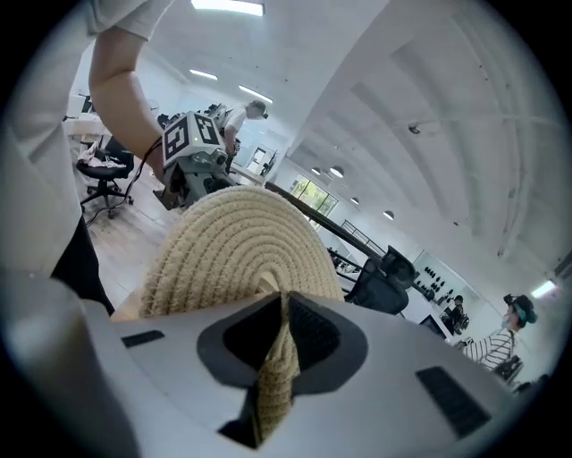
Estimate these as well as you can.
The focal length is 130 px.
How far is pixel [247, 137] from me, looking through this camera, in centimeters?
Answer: 456.2 centimeters.
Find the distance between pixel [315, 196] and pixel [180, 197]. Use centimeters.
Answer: It comes to 690.0 centimeters.
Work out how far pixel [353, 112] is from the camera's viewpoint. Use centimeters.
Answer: The depth is 266.0 centimeters.
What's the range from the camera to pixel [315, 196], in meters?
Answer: About 6.670 meters from the camera.
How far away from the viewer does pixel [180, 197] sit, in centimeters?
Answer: About 17.5 centimeters.
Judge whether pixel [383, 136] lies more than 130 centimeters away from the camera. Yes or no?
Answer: Yes.
